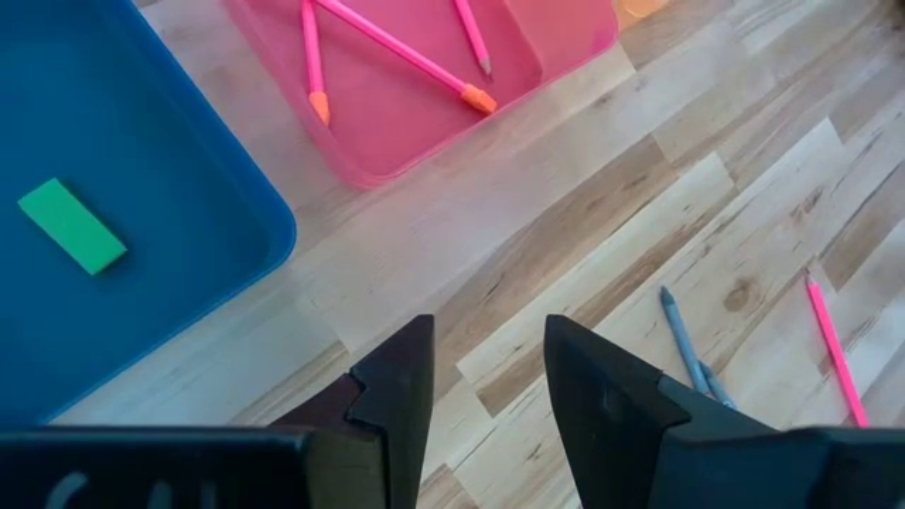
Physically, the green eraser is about 0.049 m in length.
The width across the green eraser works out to 0.021 m.
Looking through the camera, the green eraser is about 0.223 m away.
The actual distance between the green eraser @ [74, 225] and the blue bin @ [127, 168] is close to 0.037 m.
